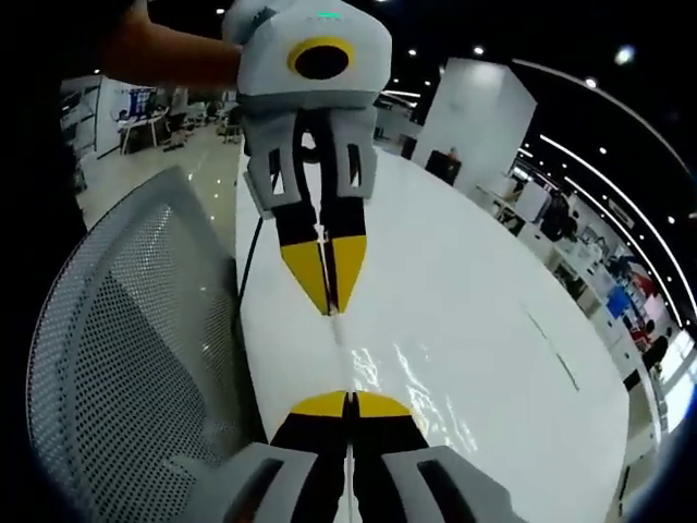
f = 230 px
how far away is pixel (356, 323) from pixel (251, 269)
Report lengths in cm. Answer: Around 16.3 centimetres.
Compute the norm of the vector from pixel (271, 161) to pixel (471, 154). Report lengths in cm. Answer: Around 278.0 centimetres.
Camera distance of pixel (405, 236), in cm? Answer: Around 51.6 centimetres.
